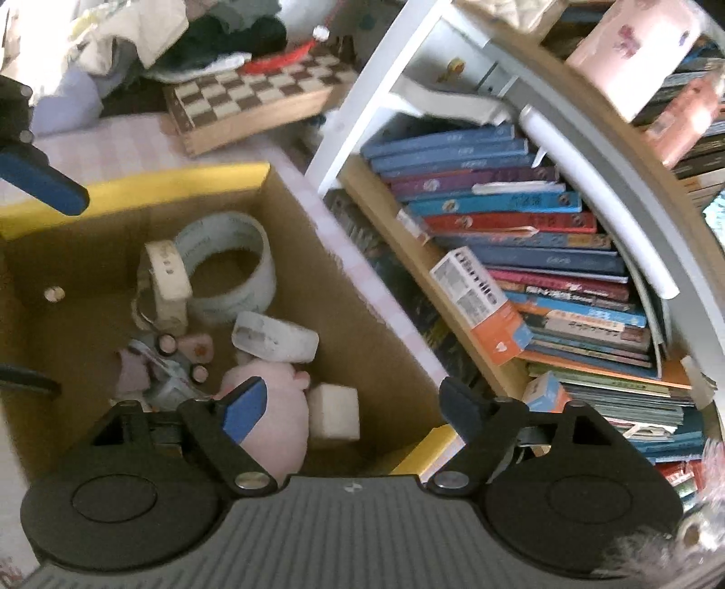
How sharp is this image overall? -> It is somewhat soft and grainy, though the main objects can still be made out.
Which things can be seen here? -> A cardboard box holding a roll of tape, a pink toy and some small white objects, a shelf of books, a checkered board, a pile of cloth and black gripper parts.
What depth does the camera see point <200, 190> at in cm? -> 21.8 centimeters
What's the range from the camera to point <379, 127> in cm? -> 43.9 centimeters
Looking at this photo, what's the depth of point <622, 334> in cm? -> 30.6 centimeters
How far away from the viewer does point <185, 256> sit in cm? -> 24.8 centimeters
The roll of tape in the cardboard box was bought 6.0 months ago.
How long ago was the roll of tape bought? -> 6.0 months ago
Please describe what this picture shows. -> A black gripper is over an open cardboard box of small items on a checked cloth, with a shelf full of books beside it and a checkered board behind.
